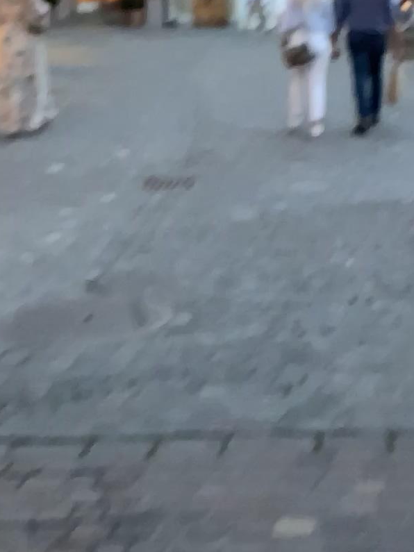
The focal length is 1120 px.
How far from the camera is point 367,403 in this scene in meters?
3.50

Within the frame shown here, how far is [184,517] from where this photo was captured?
2846mm

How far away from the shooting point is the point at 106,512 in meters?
2.92

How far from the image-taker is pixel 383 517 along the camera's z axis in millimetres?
2756

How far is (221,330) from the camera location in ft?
14.2

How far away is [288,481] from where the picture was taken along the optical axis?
118 inches

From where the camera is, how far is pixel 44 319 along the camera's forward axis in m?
4.62

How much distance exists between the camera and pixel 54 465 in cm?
324
